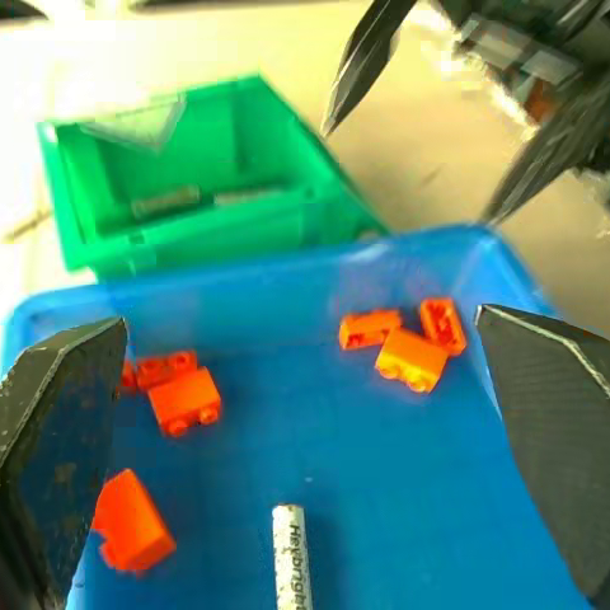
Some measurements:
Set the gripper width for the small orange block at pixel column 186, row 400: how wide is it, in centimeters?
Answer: 3.0 centimeters
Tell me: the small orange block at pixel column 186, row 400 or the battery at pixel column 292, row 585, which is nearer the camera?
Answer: the battery
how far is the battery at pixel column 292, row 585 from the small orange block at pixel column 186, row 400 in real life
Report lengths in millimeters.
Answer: 91 millimeters
